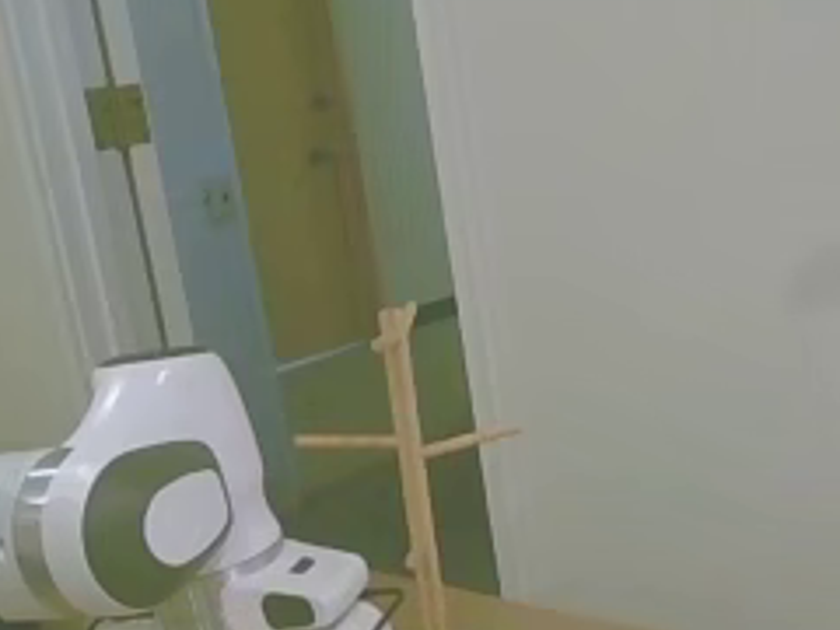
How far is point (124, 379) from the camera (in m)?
0.777
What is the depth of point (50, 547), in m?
0.710
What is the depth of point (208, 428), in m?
0.792
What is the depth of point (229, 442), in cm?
80.5
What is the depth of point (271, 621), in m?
0.813
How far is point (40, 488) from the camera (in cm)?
72.2
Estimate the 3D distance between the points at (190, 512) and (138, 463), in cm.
4.0
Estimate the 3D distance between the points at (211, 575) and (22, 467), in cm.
12.7
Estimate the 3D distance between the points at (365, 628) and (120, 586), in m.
0.166
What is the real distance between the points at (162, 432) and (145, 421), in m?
0.011
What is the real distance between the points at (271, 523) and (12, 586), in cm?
16.1
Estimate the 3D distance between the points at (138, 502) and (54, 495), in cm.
4.4
